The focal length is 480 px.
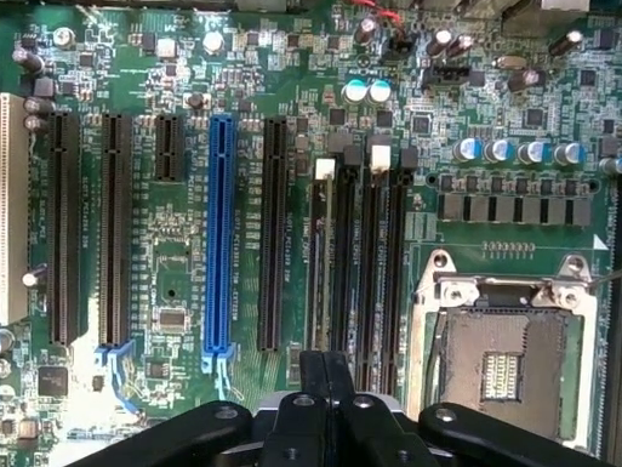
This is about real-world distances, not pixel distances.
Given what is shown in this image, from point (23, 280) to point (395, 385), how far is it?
0.15 m

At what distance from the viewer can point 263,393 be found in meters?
0.20

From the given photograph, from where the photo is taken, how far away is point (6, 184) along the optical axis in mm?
168

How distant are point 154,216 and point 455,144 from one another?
0.402ft

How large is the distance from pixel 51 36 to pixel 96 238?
3.18 inches

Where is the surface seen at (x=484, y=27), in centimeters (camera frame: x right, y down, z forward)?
(6.9, -8.2, 18.9)

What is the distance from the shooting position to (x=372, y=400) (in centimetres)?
11.5

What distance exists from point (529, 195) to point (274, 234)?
104mm

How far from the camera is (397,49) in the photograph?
0.17 metres

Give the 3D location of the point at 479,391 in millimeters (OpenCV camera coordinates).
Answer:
(69, 64, 199)

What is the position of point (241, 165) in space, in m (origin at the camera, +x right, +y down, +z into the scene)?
(-0.027, -0.027, 0.187)

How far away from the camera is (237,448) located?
0.322 ft

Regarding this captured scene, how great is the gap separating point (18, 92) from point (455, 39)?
0.566 ft

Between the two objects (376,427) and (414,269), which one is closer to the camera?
(376,427)

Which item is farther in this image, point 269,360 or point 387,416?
point 269,360

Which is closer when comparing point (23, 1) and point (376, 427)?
point (376, 427)

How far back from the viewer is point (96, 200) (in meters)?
0.18

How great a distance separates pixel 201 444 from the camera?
9.3cm

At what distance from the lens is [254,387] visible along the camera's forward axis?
195 millimetres

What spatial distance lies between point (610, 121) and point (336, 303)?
13.3 cm

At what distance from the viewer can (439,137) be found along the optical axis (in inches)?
7.54
